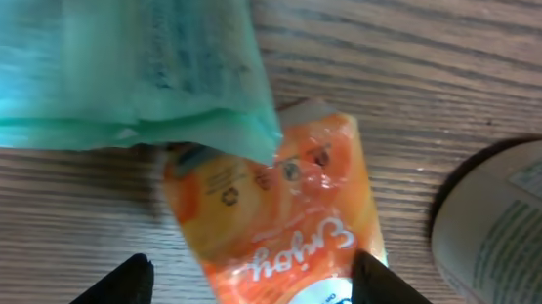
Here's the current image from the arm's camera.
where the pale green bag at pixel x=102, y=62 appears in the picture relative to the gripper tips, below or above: above
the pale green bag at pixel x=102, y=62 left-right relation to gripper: left
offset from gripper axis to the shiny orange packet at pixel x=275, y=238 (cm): 0.8 right; 2.1 up
